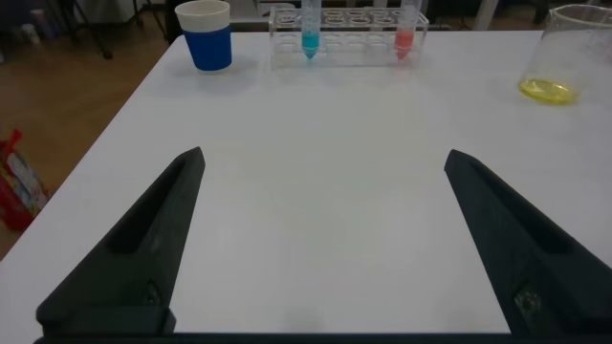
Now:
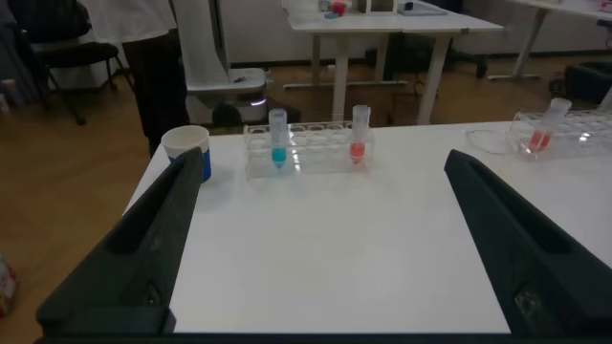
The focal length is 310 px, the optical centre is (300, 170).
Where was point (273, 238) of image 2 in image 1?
[300, 120]
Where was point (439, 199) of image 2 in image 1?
[503, 96]
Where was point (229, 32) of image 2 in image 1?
out of view
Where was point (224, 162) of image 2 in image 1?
[247, 50]
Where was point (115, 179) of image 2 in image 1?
hidden
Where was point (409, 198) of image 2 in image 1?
[466, 93]
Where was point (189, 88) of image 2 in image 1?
hidden
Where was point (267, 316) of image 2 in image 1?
[288, 192]
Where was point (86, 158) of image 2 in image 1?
[113, 89]
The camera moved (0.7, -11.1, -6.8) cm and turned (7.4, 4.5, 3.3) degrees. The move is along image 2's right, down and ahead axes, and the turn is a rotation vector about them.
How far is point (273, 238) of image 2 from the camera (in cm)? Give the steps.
In image 1: (300, 120)
Lens distortion: small
With the camera's turn undone = (300, 120) rotated by (-7.4, -4.5, -3.3) degrees = (274, 161)
Disparity in y = 161 - 238 = -77 px
Pixels from centre = 161 - 170 = -9 px
Depth = (focal length · move down - pixels from centre · move ahead) / disparity = (310 · (-11.1) - (-9) · (-6.8)) / (-77) = (-3441 - 61.2) / (-77) = -3502.2 / (-77) = 45.5 cm
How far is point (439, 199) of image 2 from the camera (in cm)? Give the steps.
In image 1: (503, 96)
Lens distortion: small
With the camera's turn undone = (503, 96) rotated by (-7.4, -4.5, -3.3) degrees = (463, 130)
Disparity in y = 130 - 199 = -69 px
Pixels from centre = 130 - 170 = -40 px
Depth = (focal length · move down - pixels from centre · move ahead) / disparity = (310 · (-11.1) - (-40) · (-6.8)) / (-69) = (-3441 - 272) / (-69) = -3713 / (-69) = 53.8 cm
